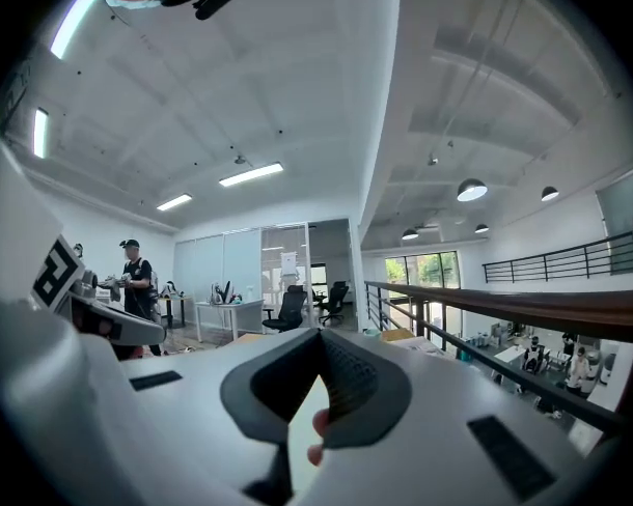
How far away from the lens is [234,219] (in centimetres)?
360.1

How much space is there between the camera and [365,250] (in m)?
5.483

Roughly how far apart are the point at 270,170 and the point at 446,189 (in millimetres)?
4755

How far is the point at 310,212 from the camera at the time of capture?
325.6 centimetres

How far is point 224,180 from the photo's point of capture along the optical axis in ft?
7.576

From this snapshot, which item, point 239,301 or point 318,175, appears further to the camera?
point 318,175

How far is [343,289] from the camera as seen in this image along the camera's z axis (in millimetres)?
3424

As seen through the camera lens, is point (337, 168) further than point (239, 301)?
Yes

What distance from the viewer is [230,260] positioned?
3428mm

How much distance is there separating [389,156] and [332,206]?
6.695ft

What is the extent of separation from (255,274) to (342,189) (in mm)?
2630

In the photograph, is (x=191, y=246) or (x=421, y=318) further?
(x=191, y=246)

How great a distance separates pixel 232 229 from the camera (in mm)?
3556

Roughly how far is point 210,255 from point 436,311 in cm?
837.5

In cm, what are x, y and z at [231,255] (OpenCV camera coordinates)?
(-199.4, 6.1, 344.6)

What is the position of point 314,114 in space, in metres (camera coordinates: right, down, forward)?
(-0.039, -2.242, 2.042)

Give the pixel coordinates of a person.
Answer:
[134, 278]

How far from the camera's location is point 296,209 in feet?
10.919
